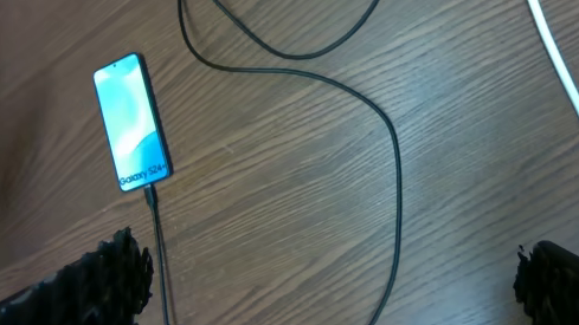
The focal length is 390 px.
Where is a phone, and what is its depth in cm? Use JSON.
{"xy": [122, 80], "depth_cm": 46.4}
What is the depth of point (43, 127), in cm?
50.9
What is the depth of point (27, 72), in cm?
52.0
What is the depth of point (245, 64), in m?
0.430
